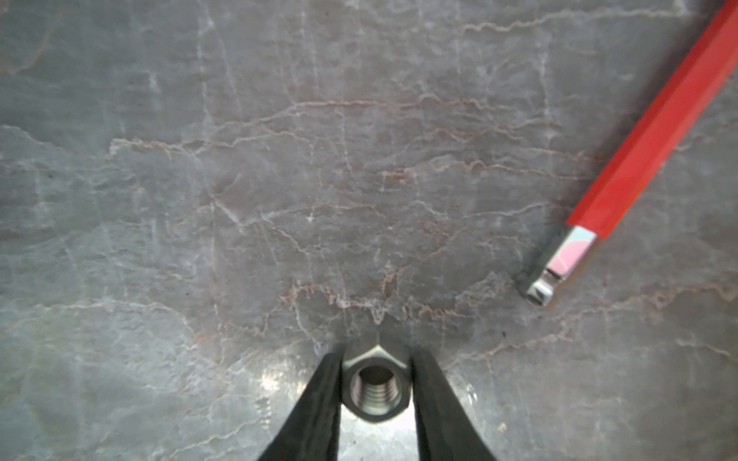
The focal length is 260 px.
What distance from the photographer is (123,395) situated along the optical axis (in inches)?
3.89

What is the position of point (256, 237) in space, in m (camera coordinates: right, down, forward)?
(-0.041, 0.004, 0.091)

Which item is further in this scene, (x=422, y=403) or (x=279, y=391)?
(x=279, y=391)

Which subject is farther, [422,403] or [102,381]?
[102,381]

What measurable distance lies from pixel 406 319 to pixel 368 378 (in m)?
0.024

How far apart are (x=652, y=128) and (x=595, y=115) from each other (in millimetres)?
15

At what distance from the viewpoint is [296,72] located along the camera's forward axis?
8.4 cm

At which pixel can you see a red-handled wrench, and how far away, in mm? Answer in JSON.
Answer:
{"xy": [654, 131], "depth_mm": 79}

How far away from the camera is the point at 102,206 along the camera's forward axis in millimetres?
91

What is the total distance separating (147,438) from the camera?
0.101m

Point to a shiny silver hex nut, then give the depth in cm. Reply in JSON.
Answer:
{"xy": [375, 388], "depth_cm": 9.2}

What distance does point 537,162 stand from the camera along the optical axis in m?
0.086

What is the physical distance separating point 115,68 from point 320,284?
0.315ft

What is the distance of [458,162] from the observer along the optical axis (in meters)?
0.087

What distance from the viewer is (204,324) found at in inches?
3.73

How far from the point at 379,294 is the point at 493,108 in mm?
70

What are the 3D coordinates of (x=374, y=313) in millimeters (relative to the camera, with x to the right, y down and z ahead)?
(1, 30, 93)

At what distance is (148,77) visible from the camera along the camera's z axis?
0.280 feet
